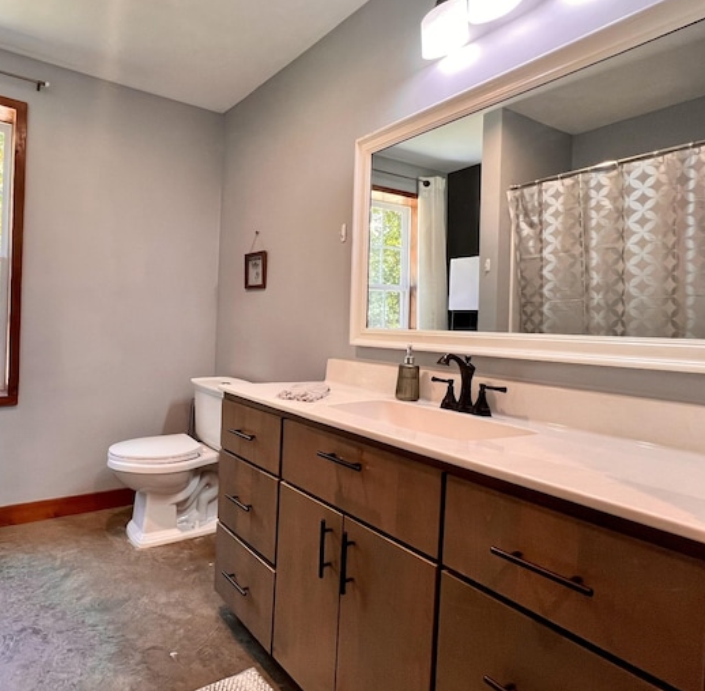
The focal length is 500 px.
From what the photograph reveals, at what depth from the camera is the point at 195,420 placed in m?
3.09

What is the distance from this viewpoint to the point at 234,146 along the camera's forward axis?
320 cm

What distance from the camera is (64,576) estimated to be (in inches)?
88.3

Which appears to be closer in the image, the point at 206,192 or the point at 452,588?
the point at 452,588

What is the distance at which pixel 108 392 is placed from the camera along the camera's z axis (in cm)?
301

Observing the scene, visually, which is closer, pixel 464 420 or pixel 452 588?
pixel 452 588

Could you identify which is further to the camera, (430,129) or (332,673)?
(430,129)

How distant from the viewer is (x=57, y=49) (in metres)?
2.60

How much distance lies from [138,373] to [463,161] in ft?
7.77

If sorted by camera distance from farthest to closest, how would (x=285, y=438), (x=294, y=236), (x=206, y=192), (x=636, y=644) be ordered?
(x=206, y=192) > (x=294, y=236) > (x=285, y=438) > (x=636, y=644)

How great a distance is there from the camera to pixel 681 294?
1.12 meters

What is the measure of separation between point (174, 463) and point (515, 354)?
1.76 meters

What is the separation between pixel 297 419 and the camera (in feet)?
4.87

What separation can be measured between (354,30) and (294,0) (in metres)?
0.28

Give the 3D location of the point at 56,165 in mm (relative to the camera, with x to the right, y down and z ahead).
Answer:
(-1631, -999, 2786)

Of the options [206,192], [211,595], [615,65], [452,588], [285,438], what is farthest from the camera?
[206,192]

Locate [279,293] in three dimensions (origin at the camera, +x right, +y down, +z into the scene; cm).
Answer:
(-39, -29, 271)

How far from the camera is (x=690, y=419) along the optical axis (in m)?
1.08

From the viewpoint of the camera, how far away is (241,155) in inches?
123

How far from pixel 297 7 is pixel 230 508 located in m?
2.13

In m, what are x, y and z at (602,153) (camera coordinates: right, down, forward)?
(0.66, -0.51, 1.27)

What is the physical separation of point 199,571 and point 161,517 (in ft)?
1.47

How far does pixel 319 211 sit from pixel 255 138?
92 cm
